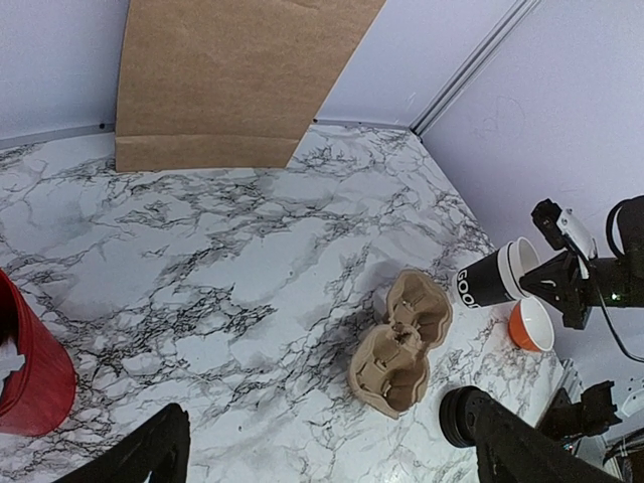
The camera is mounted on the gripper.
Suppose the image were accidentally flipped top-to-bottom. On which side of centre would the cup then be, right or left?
right
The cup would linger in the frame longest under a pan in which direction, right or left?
right
